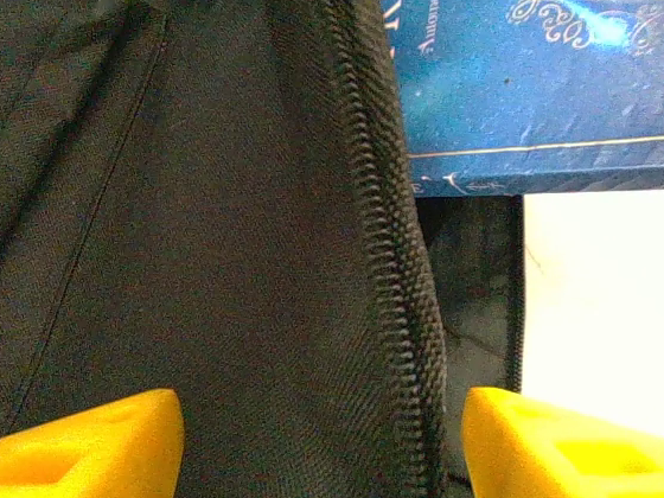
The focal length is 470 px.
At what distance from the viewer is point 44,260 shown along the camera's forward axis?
18.2 cm

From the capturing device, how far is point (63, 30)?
0.197 metres

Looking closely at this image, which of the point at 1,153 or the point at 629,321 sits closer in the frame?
the point at 1,153

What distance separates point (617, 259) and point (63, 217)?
294 mm

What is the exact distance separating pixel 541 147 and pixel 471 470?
7.4 cm

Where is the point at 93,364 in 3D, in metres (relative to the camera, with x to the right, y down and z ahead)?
(-0.092, 0.045, 0.176)

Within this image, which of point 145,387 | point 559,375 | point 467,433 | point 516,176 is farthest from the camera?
point 559,375

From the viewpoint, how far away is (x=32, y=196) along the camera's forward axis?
0.609 feet

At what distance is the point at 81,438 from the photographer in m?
0.072

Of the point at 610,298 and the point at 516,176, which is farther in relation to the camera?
the point at 610,298

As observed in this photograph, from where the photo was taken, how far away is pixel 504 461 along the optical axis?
0.249 ft

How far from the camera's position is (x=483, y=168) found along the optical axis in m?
0.118

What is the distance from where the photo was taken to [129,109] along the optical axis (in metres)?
0.205

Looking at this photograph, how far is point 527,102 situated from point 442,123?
2.1cm

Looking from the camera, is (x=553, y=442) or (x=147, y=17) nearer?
(x=553, y=442)

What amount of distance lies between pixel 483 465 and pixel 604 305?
0.222m

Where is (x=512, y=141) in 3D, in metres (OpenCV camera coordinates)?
(0.045, -0.027, 0.116)

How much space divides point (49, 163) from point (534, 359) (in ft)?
0.827

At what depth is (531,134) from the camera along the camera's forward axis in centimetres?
11.4

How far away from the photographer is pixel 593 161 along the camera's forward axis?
0.107 meters

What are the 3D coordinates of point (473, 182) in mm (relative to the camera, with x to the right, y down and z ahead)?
(36, -17, 120)

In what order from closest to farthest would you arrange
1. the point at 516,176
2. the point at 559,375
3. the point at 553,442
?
1. the point at 553,442
2. the point at 516,176
3. the point at 559,375

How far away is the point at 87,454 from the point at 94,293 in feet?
0.429
